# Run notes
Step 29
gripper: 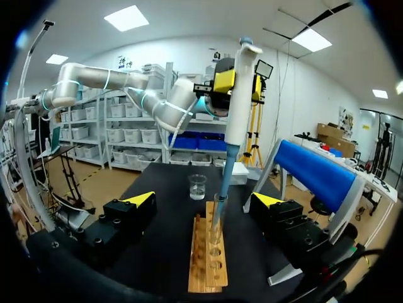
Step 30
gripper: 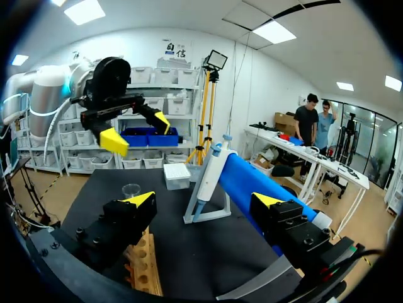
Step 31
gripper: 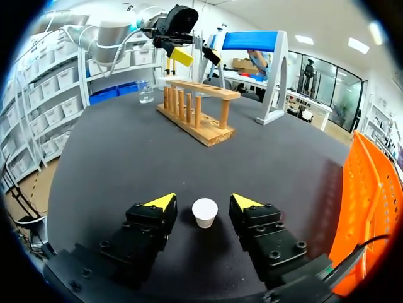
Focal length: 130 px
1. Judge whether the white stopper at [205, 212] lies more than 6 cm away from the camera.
Yes.
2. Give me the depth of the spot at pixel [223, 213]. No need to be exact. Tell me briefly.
Looks like 12 cm.
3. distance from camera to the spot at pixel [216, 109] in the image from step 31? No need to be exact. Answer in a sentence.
It's 39 cm away.
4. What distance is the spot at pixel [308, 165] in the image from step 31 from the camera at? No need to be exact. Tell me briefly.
Approximately 19 cm.
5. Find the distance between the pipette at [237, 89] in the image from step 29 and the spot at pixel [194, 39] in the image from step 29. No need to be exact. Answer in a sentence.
It's about 271 cm.
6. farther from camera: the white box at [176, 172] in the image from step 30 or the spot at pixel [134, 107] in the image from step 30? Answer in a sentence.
The white box at [176, 172] in the image from step 30 is the more distant one.
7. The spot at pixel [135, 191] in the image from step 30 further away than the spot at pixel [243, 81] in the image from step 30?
No.
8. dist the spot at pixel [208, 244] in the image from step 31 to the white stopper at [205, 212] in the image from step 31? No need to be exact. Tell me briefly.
3 cm
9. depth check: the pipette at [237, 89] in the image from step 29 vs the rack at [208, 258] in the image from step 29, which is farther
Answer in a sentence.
The rack, it's more distant.
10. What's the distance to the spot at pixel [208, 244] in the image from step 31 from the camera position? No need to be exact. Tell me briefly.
Depth: 10 cm.
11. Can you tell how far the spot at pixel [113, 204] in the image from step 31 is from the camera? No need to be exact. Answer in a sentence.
Its depth is about 12 cm.
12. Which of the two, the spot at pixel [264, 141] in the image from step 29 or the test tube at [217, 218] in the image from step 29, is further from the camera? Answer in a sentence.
I think the spot at pixel [264, 141] in the image from step 29.
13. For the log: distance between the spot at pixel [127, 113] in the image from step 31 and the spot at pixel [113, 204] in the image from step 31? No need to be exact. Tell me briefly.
approx 32 cm
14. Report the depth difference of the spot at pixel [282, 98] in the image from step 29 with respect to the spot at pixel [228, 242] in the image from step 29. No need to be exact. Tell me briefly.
Estimated 193 cm.
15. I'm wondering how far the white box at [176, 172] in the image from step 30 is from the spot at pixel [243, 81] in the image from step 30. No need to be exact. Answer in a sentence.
My estimate is 257 cm.
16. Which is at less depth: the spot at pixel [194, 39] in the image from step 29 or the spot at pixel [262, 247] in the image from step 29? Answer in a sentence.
That would be the spot at pixel [262, 247] in the image from step 29.
